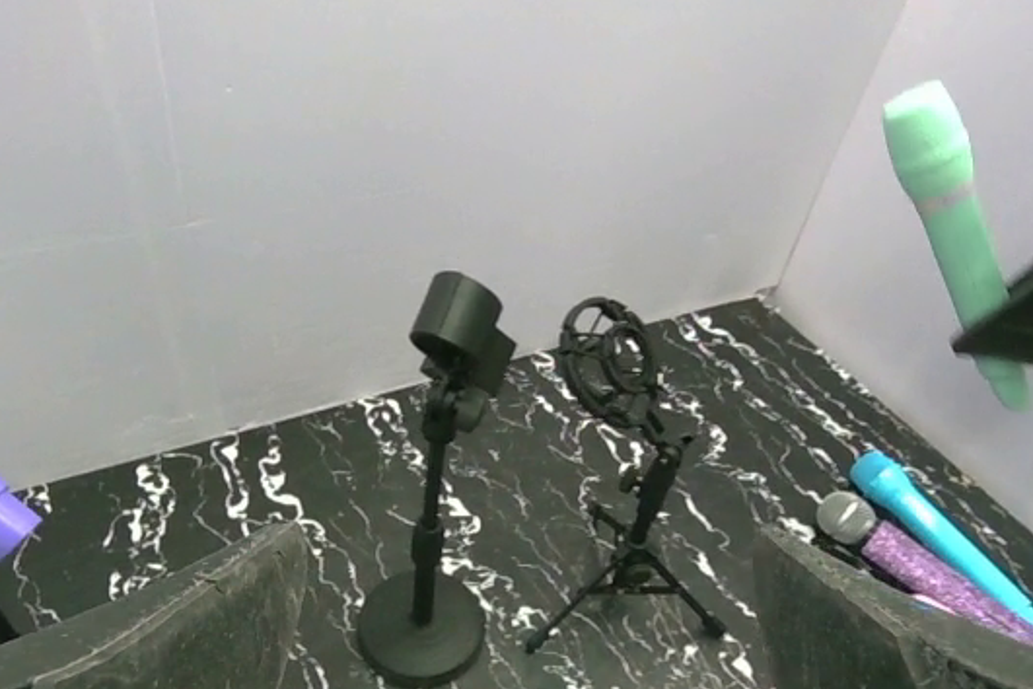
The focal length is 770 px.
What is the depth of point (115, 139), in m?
0.556
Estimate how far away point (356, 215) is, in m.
0.700
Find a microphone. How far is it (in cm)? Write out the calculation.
Pixel: (882, 479)
Edges: (859, 457), (1017, 616)
Apparent size = sqrt((1017 - 859)**2 + (616 - 457)**2) = 224 px
Actual size ~ 21.7 cm
Depth = focal length * actual size / apparent size = 770 * 21.7 / 224 = 74.6 cm
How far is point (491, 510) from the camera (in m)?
0.765
